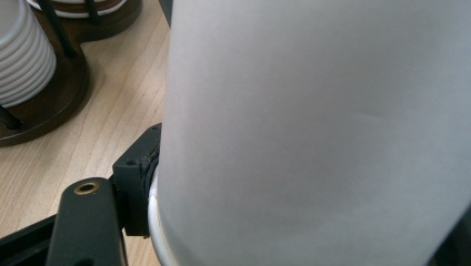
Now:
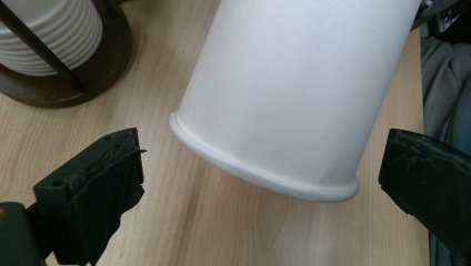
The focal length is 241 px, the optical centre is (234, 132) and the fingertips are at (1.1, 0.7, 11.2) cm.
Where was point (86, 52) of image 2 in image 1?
[30, 89]
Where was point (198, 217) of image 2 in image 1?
out of view
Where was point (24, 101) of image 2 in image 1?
out of view
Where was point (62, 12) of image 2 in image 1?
[7, 46]
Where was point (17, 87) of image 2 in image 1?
out of view
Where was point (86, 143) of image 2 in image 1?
[12, 191]
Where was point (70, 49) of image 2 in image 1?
[10, 85]
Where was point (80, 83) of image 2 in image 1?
[17, 123]
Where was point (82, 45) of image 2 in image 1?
[27, 82]
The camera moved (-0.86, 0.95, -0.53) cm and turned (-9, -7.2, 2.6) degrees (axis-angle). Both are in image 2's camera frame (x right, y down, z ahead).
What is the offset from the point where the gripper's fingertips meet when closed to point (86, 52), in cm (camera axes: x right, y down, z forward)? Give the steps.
Match in image 1: (30, 89)
Lens distortion: small
With the camera's turn undone = (30, 89) rotated by (9, 7.2, -2.6) degrees = (69, 63)
Disparity in x = 69 - 86 = -17 px
Pixels from centre = 69 - 234 = -165 px
Depth = (focal length * move right - pixels from centre * move ahead) / disparity = (241 * (-0.86) - (-165) * (-0.53)) / (-17) = (-207.26 - 87.45) / (-17) = -294.71 / (-17) = 17.3 cm
Right of the camera = (x - centre x) * depth / focal length = (86 - 234) * 17.3 / 241 = -10.6 cm
Down from the camera = (y - centre y) * depth / focal length = (52 - 132) * 17.3 / 241 = -5.7 cm
From the fingertips = (right, down, depth) - fingertips = (-10.6, -5.7, 17.3) - (1.1, 0.7, 11.2) = (-11.7, -6.4, 6.1) cm
Between the fingers? no
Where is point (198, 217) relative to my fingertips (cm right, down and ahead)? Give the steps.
Match in image 1: out of view, so can't triangulate
Estimated depth ≈ 16.7 cm
Right of the camera = (x - centre x) * depth / focal length = (198 - 234) * 16.7 / 241 = -2.5 cm
Down from the camera = (y - centre y) * depth / focal length = (217 - 132) * 16.7 / 241 = 5.9 cm
From the fingertips = (right, down, depth) - fingertips = (-2.5, 5.9, 16.7) - (1.1, 0.7, 11.2) = (-3.6, 5.2, 5.5) cm
Between the fingers? no
